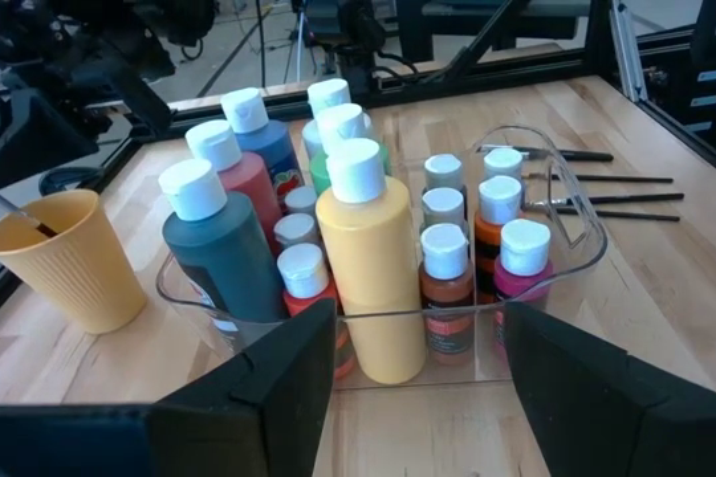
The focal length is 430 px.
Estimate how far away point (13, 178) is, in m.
0.316
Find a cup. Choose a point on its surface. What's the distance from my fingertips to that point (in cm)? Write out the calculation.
Where the fingertips would meet: pixel (421, 317), depth ≈ 11.0 cm
Cup: pixel (68, 265), depth ≈ 31.2 cm
Forward = object depth - fingertip depth = 31.2 - 11.0 = 20.2 cm
Right of the fingertips ≈ -24.1 cm
Down from the fingertips ≈ -0.2 cm
Straight-line distance = √(forward² + right² + down²) = √(20.2² + (-24.1)² + (-0.2)²) = 31.4 cm
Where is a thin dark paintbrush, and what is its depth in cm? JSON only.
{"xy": [27, 216], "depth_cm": 33.7}
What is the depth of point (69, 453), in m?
0.036
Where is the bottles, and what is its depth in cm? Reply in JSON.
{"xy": [357, 252], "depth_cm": 21.3}
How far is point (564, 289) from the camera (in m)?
0.242
